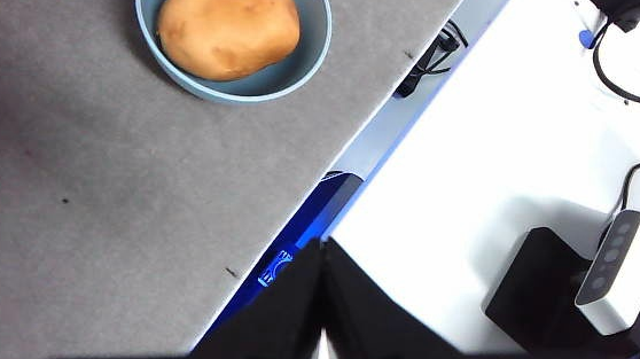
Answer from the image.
Prompt: What move do the gripper fingers need, in their own frame, to reach the black block located at column 541, row 297? I need it in inches. Roughly is fine. Format: JSON Count right and up and forward as positive.
Response: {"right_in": 7, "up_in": -7, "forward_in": 9}

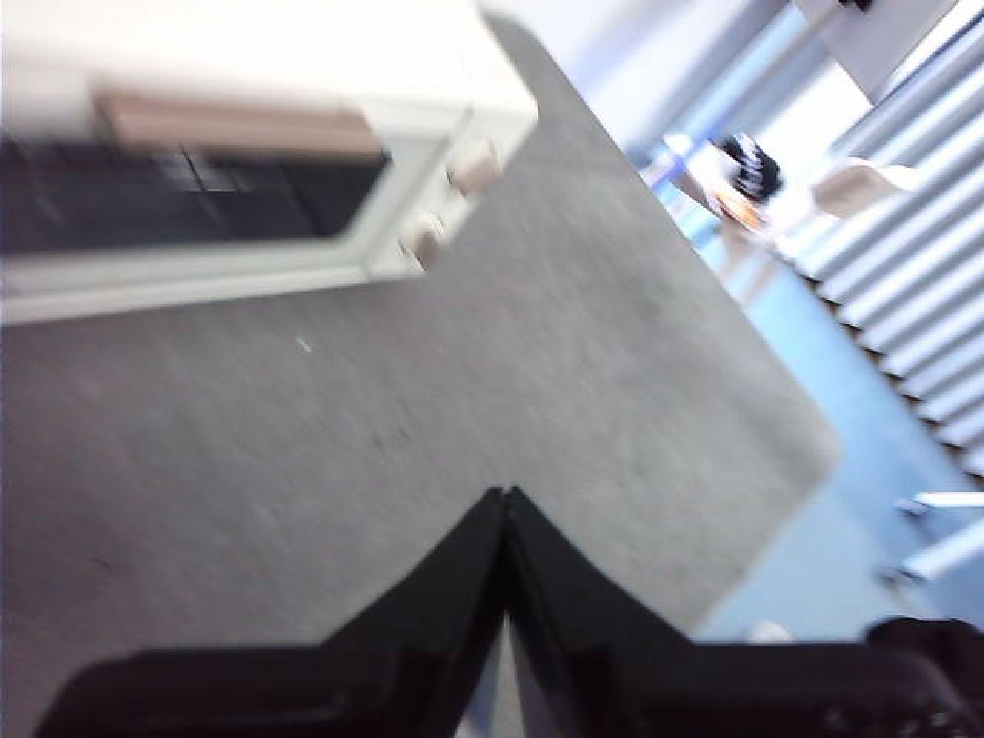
Prompt: What move do the gripper fingers need, in their own frame, to reach the oven located at column 232, row 139? I need it in inches. Roughly is fine. Format: JSON Use signs: + is right and up and forward.
Response: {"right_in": -5, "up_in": 2, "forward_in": 9}

